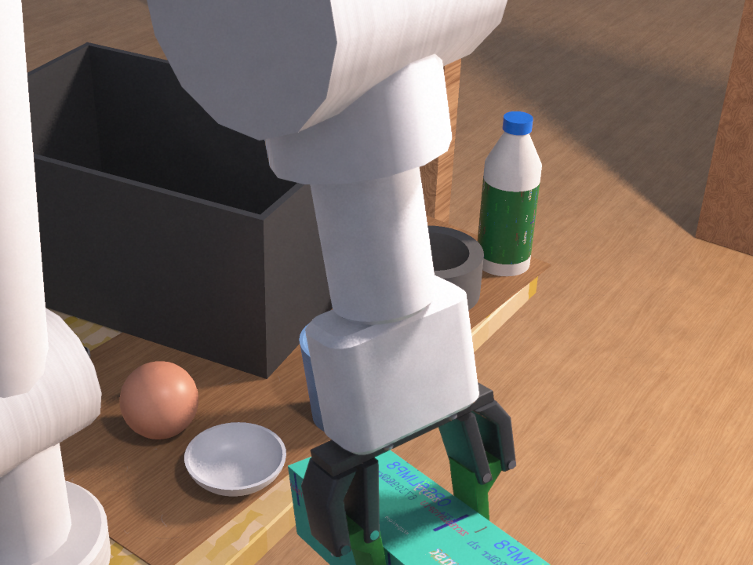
What's the z-distance of the bowl near 235,458 from the camera? Report lengths in m. 0.974
Identify the one closer to the camera: point 499,477 or the ball near 158,400. ball near 158,400
Can you tell how far the bottle near 510,198 is from the camera? Report lengths in m. 1.189
Which of these is closer to the viewer: point 716,402 or point 378,364? point 378,364
